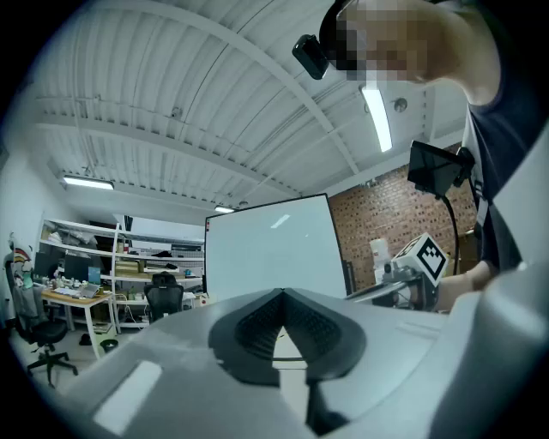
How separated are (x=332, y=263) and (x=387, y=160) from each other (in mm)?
2502

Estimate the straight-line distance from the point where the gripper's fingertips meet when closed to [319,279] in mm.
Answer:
896

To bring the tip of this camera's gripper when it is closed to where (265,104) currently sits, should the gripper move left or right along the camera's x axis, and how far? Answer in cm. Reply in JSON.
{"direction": "left", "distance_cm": 16.4}

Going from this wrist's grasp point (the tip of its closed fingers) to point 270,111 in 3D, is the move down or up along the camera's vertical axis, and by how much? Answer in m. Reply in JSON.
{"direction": "up", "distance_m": 1.409}

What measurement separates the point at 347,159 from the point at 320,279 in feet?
6.73

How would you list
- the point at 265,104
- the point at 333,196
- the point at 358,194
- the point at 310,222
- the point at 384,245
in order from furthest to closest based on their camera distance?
the point at 333,196, the point at 358,194, the point at 384,245, the point at 265,104, the point at 310,222

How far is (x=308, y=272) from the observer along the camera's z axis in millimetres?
910

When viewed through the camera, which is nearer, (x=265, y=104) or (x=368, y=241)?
(x=265, y=104)

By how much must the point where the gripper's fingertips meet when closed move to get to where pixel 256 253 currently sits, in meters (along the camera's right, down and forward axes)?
(-0.186, 0.196, 0.915)

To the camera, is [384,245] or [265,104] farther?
[384,245]

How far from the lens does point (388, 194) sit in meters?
1.91

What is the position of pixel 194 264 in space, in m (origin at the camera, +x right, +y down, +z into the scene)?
(-2.189, 1.088, 2.929)

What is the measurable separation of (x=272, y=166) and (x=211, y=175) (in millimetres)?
1160

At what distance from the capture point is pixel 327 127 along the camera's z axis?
4.490ft

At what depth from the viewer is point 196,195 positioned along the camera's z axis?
2.74 meters

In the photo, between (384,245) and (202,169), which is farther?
(202,169)

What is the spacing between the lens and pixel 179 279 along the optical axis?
2.00 metres

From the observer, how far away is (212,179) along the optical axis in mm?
2331

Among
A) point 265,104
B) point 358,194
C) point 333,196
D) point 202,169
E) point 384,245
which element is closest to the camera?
point 265,104

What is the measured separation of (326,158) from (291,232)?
6.178ft

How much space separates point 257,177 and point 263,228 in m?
1.57

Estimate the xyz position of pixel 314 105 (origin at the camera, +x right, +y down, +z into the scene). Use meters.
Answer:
(0.387, -1.287, 1.103)

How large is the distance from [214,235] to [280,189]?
1.91m

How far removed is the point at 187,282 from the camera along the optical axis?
8.138 ft

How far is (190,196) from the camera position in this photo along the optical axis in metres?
2.72

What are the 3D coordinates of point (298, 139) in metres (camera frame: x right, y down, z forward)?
(0.286, -1.246, 1.732)

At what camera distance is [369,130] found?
152.5cm
